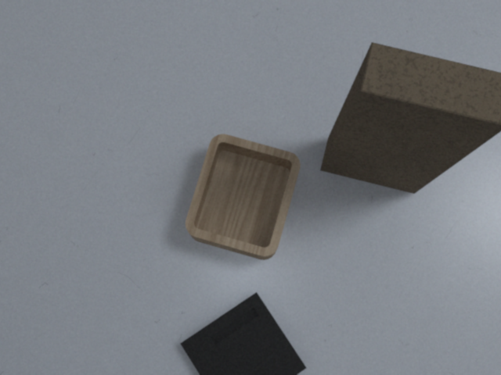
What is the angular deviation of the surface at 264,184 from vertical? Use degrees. 90
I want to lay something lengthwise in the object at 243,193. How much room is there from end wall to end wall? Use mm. 78
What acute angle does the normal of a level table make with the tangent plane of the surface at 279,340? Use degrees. 90
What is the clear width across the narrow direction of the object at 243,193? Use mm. 66
